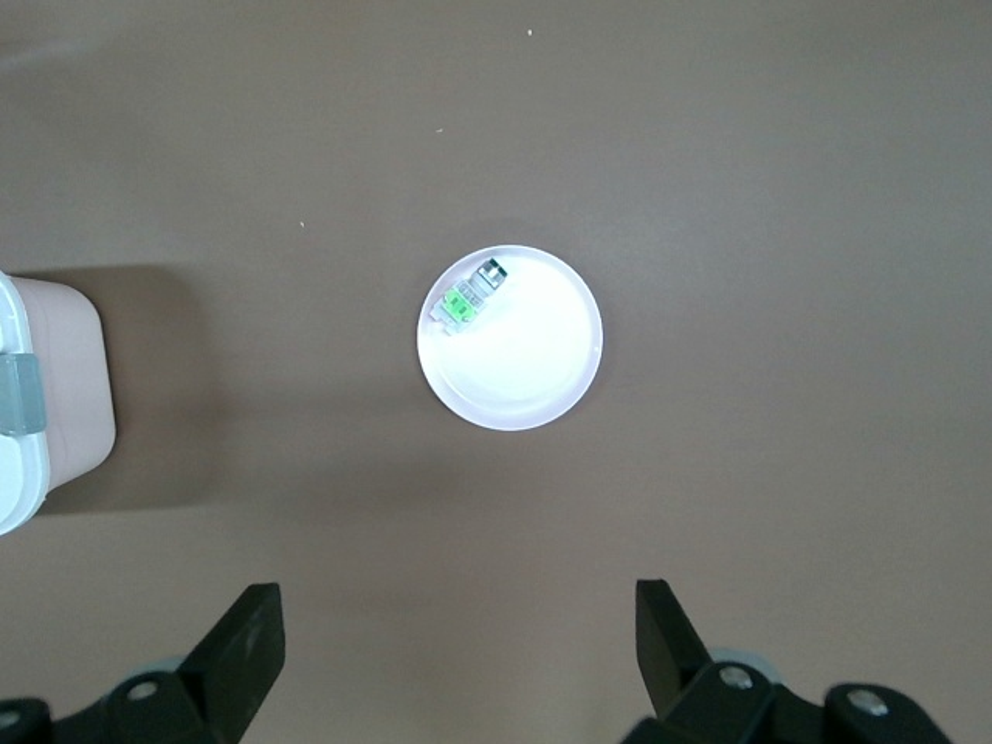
Query: Would the pink plate go between two walls 84 mm apart? (yes/no)
Result: no
Query: I'd like the distance from the camera to the pink plate. Reply in plain English.
Result: About 614 mm from the camera.
